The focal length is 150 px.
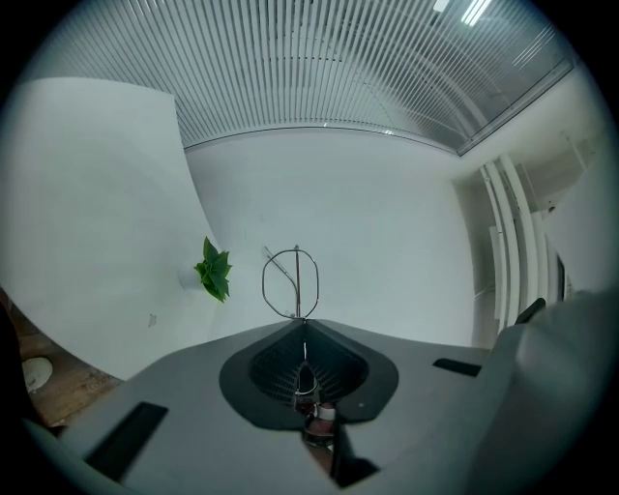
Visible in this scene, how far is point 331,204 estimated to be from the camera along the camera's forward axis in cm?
67.8

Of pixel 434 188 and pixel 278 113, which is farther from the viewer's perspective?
pixel 434 188

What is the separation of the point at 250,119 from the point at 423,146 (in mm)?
848

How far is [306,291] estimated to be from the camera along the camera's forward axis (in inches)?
26.32

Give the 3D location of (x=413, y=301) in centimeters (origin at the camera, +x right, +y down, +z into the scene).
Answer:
(58.4, 31.0, 69.1)

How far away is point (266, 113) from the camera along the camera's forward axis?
428 millimetres

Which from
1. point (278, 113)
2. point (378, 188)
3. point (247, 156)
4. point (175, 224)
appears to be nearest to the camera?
point (175, 224)

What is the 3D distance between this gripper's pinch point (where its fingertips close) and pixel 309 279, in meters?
0.574

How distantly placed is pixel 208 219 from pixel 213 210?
5.7 cm

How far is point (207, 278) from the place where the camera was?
32.6cm

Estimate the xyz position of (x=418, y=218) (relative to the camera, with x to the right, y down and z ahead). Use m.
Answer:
(0.632, -0.158, 0.727)

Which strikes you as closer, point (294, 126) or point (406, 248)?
point (294, 126)

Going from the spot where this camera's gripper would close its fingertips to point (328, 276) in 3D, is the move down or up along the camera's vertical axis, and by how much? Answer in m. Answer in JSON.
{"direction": "down", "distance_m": 0.093}

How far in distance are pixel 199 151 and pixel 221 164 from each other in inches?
4.64

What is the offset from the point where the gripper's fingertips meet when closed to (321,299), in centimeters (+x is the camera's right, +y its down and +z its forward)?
(4.9, 19.7, 55.2)

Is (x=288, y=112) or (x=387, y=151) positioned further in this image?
(x=387, y=151)

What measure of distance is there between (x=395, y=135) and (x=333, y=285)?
0.789 metres

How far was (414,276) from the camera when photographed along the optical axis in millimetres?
709

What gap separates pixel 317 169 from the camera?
61.0cm

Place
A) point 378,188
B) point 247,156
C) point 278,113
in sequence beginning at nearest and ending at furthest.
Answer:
point 278,113 → point 247,156 → point 378,188

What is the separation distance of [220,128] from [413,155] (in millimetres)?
924

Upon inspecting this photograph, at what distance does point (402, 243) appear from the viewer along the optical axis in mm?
715

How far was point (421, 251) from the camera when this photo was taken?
72.5 cm

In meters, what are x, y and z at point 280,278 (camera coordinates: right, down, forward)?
(-0.134, 0.154, 0.667)

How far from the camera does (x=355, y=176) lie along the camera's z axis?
0.641 m

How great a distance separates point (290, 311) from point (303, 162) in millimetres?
681

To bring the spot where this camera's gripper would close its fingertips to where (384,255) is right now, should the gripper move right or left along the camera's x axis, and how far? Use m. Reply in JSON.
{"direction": "right", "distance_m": 0.378}
